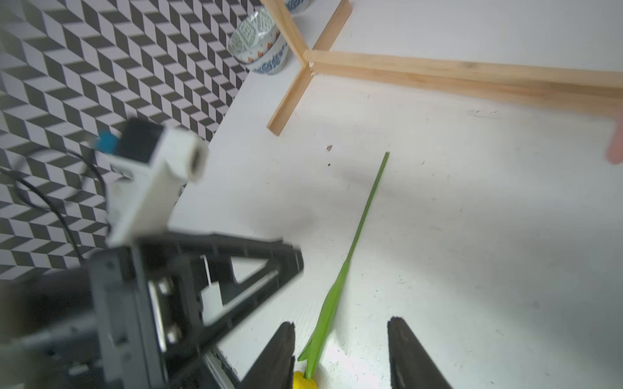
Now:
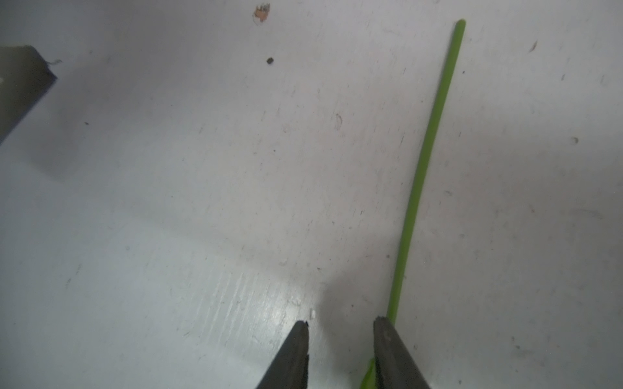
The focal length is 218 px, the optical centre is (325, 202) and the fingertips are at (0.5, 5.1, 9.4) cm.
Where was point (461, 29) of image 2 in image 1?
[387, 155]
